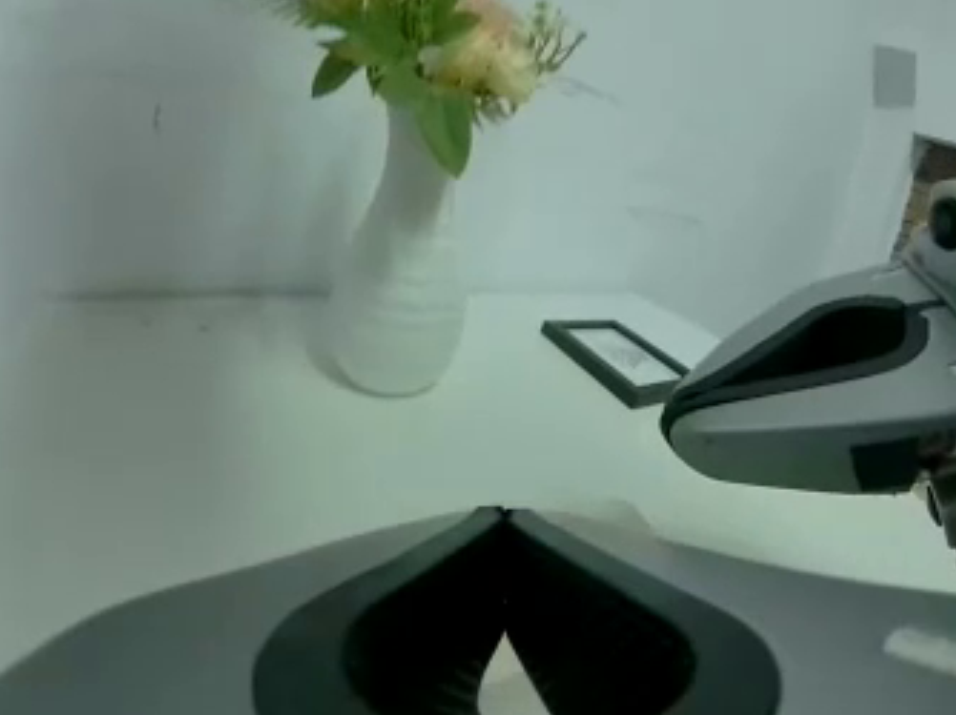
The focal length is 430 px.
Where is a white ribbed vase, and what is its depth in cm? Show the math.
Location: (396, 304)
Endpoints: (346, 241), (464, 285)
Apparent span = √((464 − 346)² + (285 − 241)²) = 126 px
Actual span ≈ 8.5 cm
Distance = focal length × actual span ÷ apparent span = 430 × 8.5 ÷ 126 = 29.0 cm
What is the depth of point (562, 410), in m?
0.339
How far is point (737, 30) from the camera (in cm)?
65.1
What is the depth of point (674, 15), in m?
0.560
